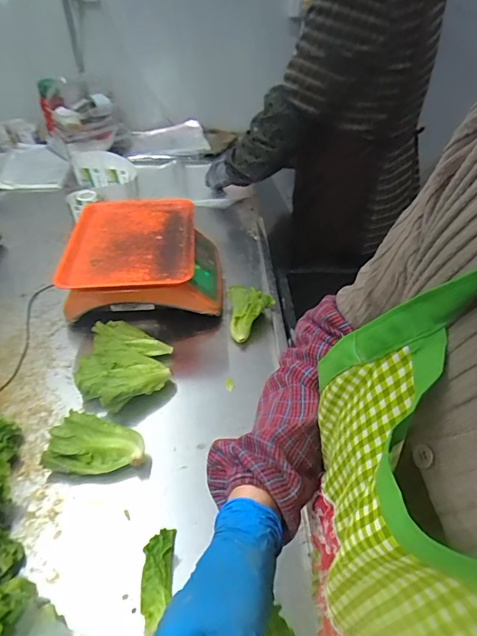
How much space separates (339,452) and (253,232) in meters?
0.836

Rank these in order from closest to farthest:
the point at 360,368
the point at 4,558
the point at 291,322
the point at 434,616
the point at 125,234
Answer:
the point at 434,616 → the point at 360,368 → the point at 4,558 → the point at 291,322 → the point at 125,234

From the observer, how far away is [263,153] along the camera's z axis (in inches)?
37.84

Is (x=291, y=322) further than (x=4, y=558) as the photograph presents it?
Yes

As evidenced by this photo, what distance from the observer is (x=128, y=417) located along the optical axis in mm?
654

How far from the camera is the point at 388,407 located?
253 millimetres

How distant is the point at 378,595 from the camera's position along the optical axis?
222 millimetres

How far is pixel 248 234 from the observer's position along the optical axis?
1.073 metres

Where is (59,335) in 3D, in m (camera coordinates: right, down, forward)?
(-0.337, 0.033, 0.785)

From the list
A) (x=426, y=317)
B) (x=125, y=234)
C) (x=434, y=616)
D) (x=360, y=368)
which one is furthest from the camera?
(x=125, y=234)

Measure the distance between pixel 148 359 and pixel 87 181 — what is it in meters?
0.813

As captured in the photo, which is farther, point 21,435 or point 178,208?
point 178,208

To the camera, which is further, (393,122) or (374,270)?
(393,122)

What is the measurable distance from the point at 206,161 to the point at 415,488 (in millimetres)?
1415

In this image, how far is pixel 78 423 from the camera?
0.588 m

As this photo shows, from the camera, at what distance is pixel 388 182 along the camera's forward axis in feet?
3.219

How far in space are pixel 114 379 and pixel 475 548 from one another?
0.559 meters

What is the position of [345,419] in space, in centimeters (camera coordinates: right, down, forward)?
(7.5, 7.1, 29.3)

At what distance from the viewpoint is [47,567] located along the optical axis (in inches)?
19.48

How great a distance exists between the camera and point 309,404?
0.351 metres

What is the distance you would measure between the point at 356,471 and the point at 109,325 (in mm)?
590

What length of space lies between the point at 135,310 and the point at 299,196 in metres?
0.606

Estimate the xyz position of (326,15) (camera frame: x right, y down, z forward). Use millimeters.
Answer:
(164, -563, 777)
